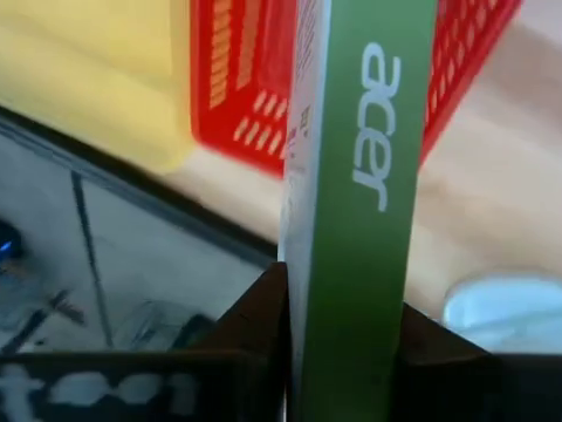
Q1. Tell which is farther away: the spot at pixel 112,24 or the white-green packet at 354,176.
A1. Comparing the spot at pixel 112,24 with the white-green packet at 354,176, the object at greater depth is the spot at pixel 112,24.

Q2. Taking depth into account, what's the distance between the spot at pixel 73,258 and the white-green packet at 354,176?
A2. Going straight from the spot at pixel 73,258 to the white-green packet at 354,176 covers 318.3 cm.

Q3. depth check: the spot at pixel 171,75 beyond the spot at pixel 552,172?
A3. yes

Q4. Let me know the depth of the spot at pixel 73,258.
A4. Along the camera's viewing axis, the spot at pixel 73,258 is 280.8 cm out.

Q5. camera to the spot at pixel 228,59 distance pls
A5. The camera sees the spot at pixel 228,59 at a depth of 19.0 cm.

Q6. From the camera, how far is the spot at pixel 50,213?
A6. The spot at pixel 50,213 has a depth from the camera of 244.1 cm.

